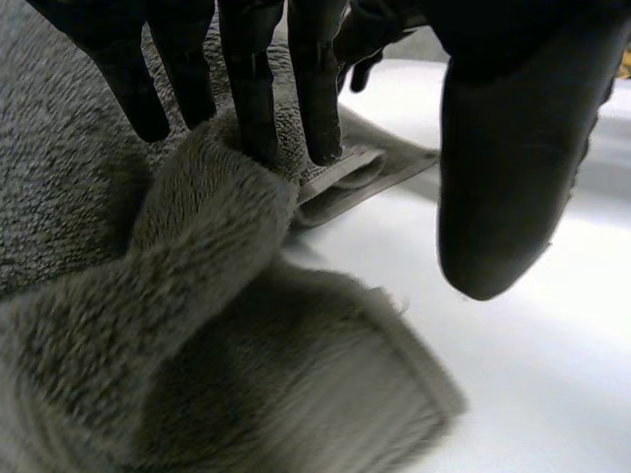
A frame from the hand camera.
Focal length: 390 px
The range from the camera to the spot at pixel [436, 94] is 700 mm.
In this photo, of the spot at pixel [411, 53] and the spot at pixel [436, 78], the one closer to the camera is the spot at pixel [436, 78].
